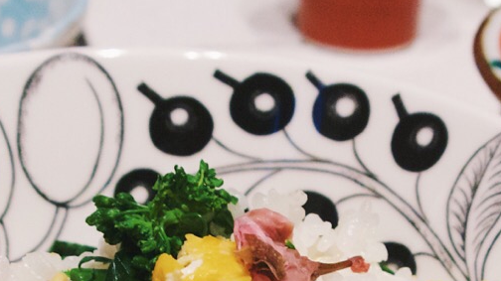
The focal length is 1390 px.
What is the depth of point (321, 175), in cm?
34.1
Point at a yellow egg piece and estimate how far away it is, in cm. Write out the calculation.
Pixel: (201, 269)
Endpoints: (153, 274), (244, 264)
Size in the image = sqrt((244 - 153)^2 + (274 - 264)^2) = 92 px
True size ≈ 1.8 cm
Distance from the camera = focal length * true size / size in the image = 1390 * 1.8 / 92 = 27.2 cm
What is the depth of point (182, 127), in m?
0.34
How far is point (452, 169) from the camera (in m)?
0.33
